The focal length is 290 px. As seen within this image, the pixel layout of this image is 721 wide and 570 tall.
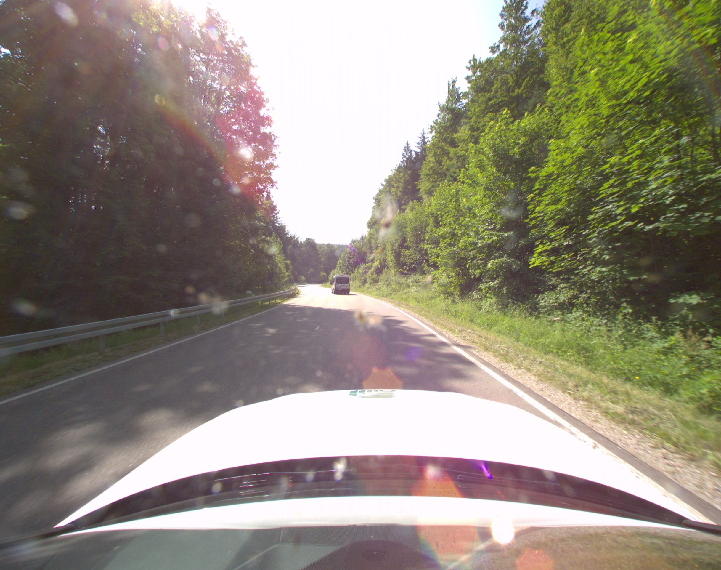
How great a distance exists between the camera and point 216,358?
6.11 meters

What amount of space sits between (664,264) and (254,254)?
146ft

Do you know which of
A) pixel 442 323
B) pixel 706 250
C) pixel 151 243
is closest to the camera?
pixel 706 250

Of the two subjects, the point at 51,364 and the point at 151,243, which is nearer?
the point at 51,364

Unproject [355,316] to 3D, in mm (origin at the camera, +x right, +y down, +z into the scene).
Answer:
(-217, 1401, 12964)

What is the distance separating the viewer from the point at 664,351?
499cm

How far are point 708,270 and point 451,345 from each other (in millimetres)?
5499

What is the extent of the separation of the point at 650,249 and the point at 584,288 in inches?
67.0

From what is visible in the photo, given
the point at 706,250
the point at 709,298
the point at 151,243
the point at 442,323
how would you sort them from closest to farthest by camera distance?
the point at 709,298, the point at 706,250, the point at 442,323, the point at 151,243

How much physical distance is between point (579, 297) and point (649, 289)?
211 cm

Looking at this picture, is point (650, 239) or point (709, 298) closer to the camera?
point (709, 298)

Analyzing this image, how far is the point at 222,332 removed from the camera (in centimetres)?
950

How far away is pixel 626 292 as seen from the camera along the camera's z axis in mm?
7831

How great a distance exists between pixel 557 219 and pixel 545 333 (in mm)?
3661

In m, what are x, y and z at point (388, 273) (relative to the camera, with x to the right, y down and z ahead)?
(4.79, -1.92, 47.03)

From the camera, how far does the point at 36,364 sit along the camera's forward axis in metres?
6.96

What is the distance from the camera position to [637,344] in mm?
5708

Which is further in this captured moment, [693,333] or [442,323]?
[442,323]

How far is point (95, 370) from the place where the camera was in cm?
560

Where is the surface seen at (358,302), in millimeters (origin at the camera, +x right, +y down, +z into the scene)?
(-112, 1307, 21242)

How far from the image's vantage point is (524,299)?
1121 centimetres

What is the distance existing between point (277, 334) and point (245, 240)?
3709 cm

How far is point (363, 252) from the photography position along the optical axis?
247ft
